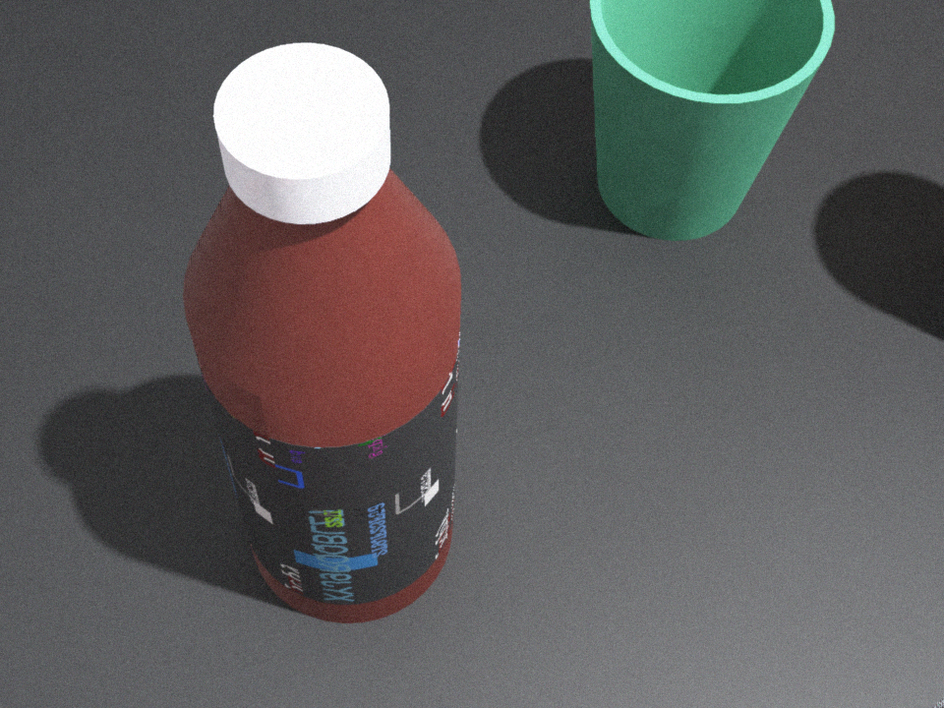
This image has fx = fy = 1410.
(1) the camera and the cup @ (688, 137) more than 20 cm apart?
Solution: yes
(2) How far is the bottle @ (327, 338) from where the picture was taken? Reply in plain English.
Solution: Measured from the camera, the bottle @ (327, 338) is 26.6 cm away.
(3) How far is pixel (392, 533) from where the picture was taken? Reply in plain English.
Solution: Pixel (392, 533) is at a depth of 33.9 cm.
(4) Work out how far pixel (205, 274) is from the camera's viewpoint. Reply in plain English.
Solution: From the lens, pixel (205, 274) is about 27.4 cm away.
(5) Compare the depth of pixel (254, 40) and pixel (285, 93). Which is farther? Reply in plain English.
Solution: Given pixel (254, 40) and pixel (285, 93), the farther one from the lens is pixel (254, 40).
